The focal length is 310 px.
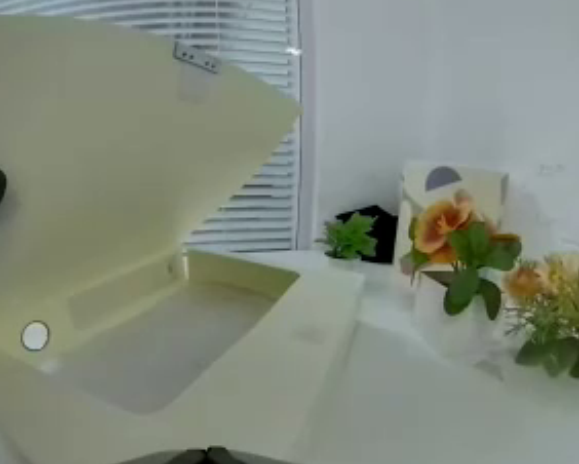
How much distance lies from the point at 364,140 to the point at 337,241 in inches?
11.96

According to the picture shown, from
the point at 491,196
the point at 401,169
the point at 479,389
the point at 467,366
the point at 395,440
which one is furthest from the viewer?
the point at 401,169

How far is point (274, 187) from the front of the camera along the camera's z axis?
0.67 m

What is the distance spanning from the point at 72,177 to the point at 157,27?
0.54m

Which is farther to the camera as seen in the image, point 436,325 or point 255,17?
point 255,17

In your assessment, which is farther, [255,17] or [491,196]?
[255,17]

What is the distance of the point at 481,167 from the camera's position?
46.0 centimetres

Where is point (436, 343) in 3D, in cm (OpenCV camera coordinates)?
(15.0, 10.5, 29.5)

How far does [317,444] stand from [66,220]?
0.23 m

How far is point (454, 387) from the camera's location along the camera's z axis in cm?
24.0

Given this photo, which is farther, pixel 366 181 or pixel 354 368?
pixel 366 181

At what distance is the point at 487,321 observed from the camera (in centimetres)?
25.9

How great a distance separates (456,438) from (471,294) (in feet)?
0.36

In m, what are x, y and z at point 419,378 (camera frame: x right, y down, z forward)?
(0.118, 0.121, 0.251)

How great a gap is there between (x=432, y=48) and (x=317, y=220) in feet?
1.49

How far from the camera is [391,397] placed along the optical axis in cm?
22.5

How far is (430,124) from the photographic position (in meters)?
0.70

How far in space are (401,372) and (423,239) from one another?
0.12 meters

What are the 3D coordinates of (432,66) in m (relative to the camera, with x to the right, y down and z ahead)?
(0.320, -0.363, 0.665)

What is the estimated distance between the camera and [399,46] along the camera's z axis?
25.60 inches

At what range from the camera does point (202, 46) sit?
22.77 inches

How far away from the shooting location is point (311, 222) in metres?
0.67

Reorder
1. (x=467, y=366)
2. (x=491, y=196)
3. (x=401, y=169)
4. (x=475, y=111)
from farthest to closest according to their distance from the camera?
(x=401, y=169) → (x=475, y=111) → (x=491, y=196) → (x=467, y=366)
